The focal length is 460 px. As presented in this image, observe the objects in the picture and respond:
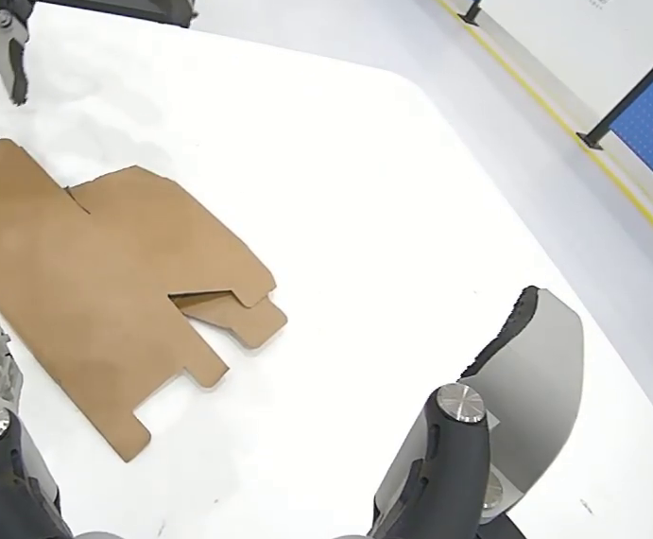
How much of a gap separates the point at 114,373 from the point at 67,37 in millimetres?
366

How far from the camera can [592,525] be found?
0.329 m

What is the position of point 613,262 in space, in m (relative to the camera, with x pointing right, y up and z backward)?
(1.187, 0.014, -2.121)

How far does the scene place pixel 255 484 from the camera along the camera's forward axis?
9.46 inches

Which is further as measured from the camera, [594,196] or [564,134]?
[564,134]

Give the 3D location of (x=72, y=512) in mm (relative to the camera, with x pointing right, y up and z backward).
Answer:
(-121, -117, -193)

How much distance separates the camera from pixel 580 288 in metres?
1.896

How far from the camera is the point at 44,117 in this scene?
0.334 meters

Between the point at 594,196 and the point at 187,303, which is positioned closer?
the point at 187,303

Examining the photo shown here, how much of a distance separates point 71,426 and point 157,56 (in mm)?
389

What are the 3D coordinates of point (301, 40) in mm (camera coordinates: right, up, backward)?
(-156, 1096, -2227)

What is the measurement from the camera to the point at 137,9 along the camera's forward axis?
1207mm

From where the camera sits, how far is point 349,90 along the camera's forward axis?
568mm

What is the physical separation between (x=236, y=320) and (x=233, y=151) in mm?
179

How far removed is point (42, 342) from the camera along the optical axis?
0.230m

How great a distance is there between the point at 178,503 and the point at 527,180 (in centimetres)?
233.7

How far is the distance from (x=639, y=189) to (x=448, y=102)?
1.181 meters

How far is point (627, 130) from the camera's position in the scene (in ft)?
9.308

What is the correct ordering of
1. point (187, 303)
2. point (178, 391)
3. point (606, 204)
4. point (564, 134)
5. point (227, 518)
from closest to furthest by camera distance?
1. point (227, 518)
2. point (178, 391)
3. point (187, 303)
4. point (606, 204)
5. point (564, 134)

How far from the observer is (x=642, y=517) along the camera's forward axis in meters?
0.353

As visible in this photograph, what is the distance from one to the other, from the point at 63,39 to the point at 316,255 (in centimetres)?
33.1

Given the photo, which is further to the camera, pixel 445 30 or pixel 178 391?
pixel 445 30

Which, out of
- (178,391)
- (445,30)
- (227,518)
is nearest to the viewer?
(227,518)
